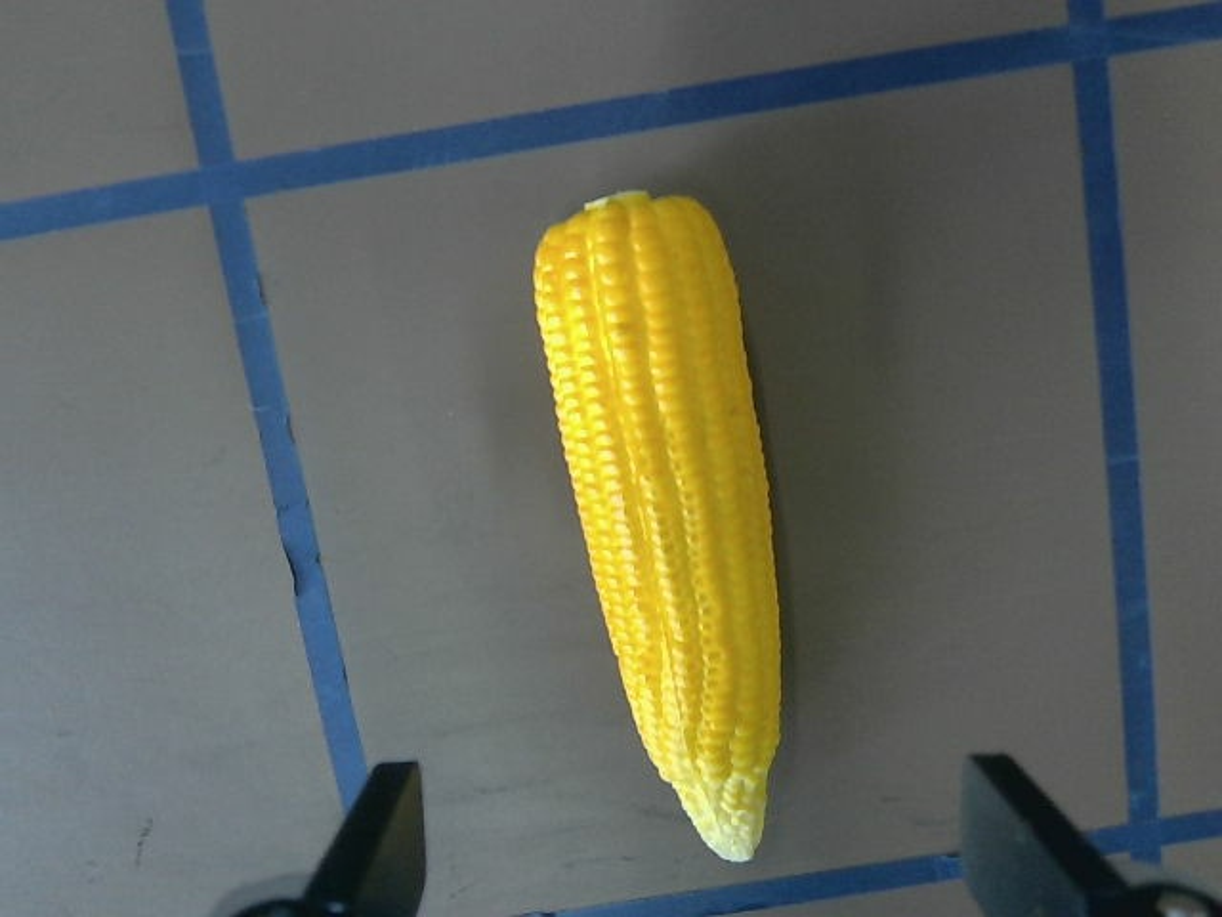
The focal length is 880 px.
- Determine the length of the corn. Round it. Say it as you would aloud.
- Eighteen centimetres
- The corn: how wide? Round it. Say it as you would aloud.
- Five centimetres
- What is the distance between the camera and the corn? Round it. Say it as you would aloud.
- Twenty centimetres
